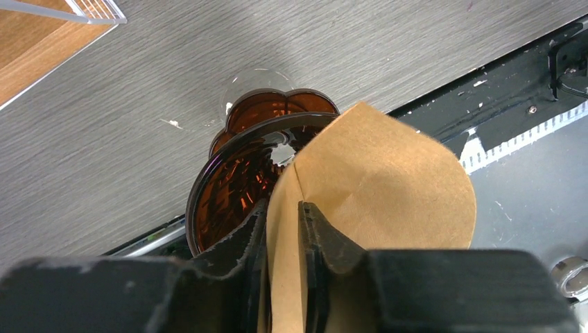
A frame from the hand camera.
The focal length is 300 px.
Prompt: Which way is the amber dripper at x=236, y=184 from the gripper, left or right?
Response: left

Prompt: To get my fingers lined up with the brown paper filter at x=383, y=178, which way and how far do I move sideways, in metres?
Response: right 0.045

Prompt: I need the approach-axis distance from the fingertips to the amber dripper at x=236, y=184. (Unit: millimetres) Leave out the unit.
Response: 13

